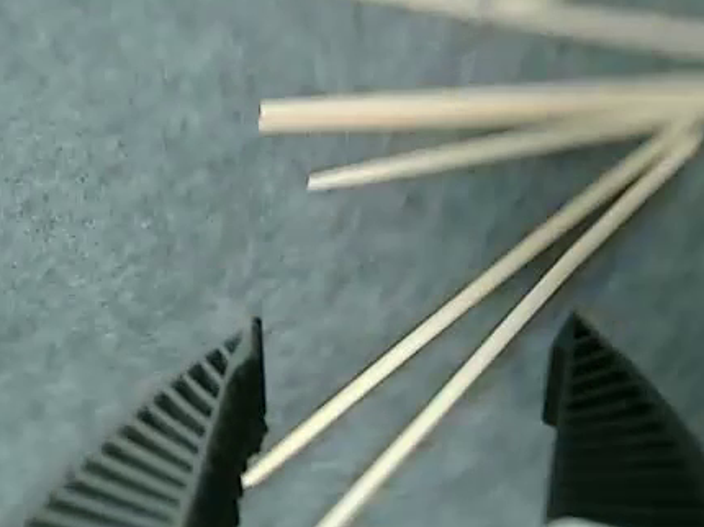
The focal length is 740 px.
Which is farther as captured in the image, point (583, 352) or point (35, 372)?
point (35, 372)

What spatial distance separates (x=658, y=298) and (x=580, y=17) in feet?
0.302

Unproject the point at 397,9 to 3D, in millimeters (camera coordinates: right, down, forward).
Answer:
(16, -89, 254)

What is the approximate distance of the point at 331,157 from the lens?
25.2 cm

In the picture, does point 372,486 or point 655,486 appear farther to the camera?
point 372,486

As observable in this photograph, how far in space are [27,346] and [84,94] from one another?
3.83 inches

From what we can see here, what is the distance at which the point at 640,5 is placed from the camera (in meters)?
0.232

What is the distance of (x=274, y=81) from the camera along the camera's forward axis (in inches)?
10.33

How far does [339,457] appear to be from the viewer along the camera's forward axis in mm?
235

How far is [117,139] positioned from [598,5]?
17.5cm

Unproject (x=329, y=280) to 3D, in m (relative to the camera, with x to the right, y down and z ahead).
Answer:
(-0.007, 0.006, 0.246)

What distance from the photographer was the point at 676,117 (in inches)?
8.84

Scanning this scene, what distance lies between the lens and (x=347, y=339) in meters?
0.240

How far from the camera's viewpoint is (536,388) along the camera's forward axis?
0.226 meters

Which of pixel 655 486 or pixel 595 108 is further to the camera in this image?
pixel 595 108

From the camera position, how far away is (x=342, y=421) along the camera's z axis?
23.8 cm

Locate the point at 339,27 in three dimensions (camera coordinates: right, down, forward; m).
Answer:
(-0.004, -0.084, 0.259)

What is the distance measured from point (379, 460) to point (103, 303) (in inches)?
4.28

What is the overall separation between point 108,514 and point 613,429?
0.063 m

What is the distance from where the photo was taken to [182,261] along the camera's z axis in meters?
0.260
